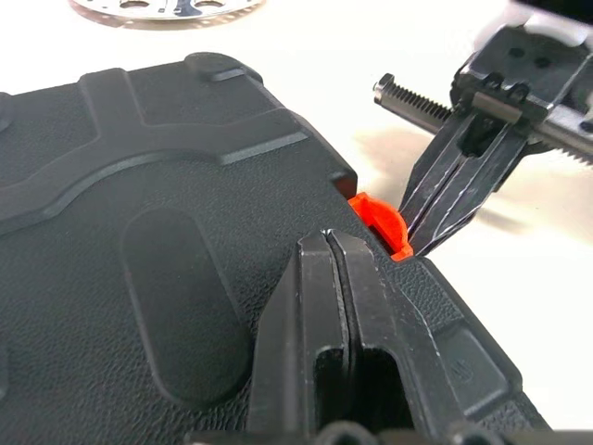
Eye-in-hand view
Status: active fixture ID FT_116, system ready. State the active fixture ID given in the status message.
FT_116
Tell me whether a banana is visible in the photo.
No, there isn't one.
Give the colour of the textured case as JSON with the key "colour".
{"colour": "black"}
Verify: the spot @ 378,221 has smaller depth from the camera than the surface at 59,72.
yes
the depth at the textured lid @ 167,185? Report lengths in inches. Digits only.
4.6
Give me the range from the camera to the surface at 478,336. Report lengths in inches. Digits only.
3.8
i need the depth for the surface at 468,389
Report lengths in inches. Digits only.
3.5
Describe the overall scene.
A black textured case with raised panels lies on a white surface, and dark gripper fingers reach in from the bottom edge. Another dark mechanical gripper with a threaded rod is at the right, its tip next to a small orange piece at the case's edge. Part of a round metallic object with holes shows at the top.
